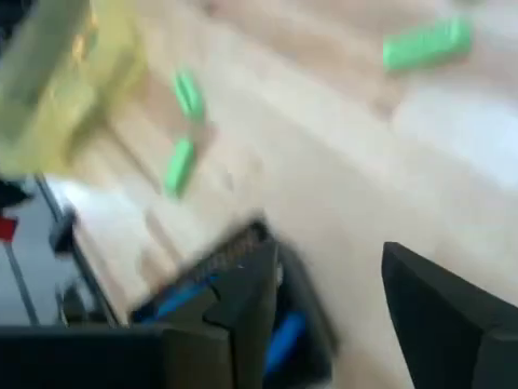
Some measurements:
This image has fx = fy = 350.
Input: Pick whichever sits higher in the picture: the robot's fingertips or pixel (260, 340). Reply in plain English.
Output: The robot's fingertips are higher in the picture.
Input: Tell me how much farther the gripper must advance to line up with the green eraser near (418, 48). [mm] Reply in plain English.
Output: Something like 175 millimeters.
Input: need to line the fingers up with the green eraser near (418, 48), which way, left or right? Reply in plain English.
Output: The answer is right.
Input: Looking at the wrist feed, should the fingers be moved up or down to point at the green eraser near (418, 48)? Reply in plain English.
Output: It has to go up to point at the green eraser near (418, 48).
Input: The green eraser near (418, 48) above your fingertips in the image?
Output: Yes.
